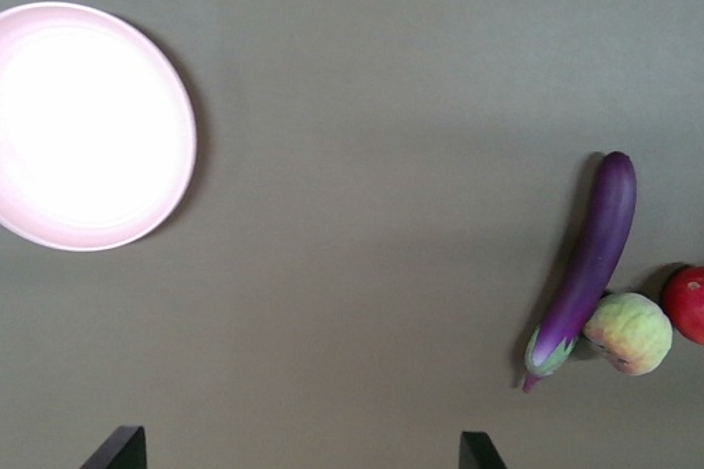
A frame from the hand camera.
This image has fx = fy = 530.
Operator: If every pixel's x were replaced by width minus x, which side would the purple eggplant land on, right or left?
Robot: left
Operator: If the image were mistakenly rotated 180 degrees, which side of centre would the purple eggplant land on, left or right?
Robot: left
